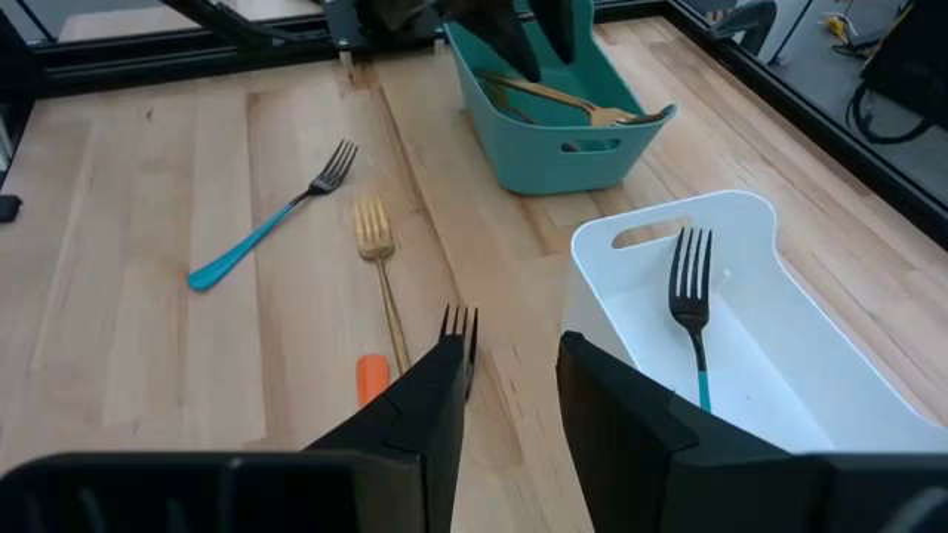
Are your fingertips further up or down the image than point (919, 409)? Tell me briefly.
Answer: In the image, the fingertips appear further up.
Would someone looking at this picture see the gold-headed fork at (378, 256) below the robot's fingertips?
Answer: No.
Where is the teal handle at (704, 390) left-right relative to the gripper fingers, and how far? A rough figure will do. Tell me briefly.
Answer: Maybe 13 cm to the right.
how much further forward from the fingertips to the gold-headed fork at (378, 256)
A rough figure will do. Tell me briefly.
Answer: 25 cm forward.
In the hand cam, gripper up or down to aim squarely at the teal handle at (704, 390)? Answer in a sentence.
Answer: It has to go down to point at the teal handle at (704, 390).
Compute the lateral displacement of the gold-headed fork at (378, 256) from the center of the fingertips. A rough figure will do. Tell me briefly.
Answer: Roughly 8 cm to the left.
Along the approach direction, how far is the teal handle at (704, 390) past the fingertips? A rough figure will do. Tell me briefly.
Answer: Around 14 cm to go.
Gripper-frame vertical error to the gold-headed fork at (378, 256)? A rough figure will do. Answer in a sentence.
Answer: The up/down move of the end effector in its own frame that lines it up with the gold-headed fork at (378, 256) is 6 cm down.
